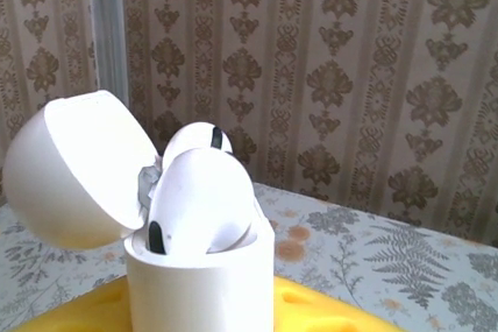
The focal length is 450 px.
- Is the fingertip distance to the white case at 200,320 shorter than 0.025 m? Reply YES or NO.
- NO
